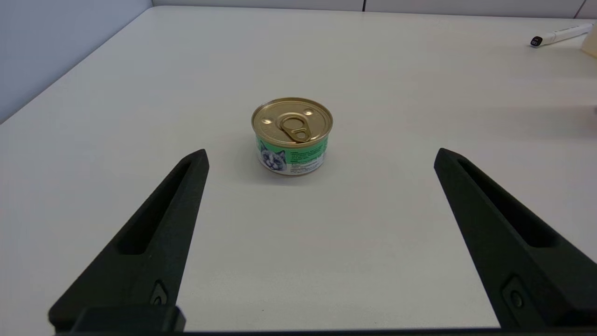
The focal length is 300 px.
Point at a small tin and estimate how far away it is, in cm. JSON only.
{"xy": [291, 120], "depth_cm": 24.6}
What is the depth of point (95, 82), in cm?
35.2
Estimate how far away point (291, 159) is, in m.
0.231
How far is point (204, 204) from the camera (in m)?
0.223
